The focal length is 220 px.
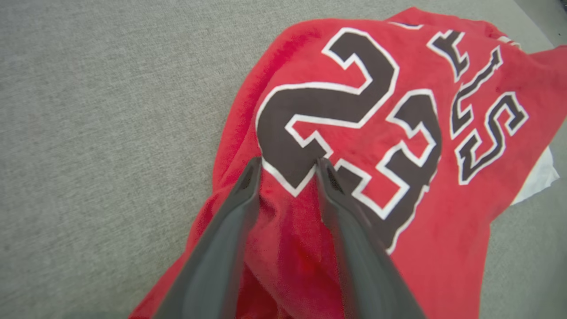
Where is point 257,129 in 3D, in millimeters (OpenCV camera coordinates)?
(-12, -10, 99)

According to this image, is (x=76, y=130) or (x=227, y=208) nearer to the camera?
(x=227, y=208)

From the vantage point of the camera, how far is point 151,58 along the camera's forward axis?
129 millimetres

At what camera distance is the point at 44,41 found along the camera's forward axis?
118mm

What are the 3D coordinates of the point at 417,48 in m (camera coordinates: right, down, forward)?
(0.067, -0.052, 0.106)

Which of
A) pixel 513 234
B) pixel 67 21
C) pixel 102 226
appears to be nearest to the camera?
pixel 102 226

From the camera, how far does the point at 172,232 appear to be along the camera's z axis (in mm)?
102

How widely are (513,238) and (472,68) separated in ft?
0.482

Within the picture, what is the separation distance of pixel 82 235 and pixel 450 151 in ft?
0.634

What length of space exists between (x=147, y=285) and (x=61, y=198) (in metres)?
0.056

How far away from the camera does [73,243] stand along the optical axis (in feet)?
0.297

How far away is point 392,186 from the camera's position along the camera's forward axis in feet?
0.299

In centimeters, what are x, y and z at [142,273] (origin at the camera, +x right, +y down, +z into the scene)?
(-6.3, 5.4, 9.4)

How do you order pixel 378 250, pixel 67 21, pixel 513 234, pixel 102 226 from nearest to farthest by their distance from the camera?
1. pixel 378 250
2. pixel 102 226
3. pixel 67 21
4. pixel 513 234

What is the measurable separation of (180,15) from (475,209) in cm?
23.1

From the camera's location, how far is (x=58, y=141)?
4.02 inches

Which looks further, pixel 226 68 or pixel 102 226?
pixel 226 68

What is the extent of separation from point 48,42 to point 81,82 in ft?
0.124

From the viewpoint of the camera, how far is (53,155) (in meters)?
0.100

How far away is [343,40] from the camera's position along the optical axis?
0.332 ft

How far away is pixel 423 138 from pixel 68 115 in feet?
0.582

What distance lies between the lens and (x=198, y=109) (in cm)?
12.4
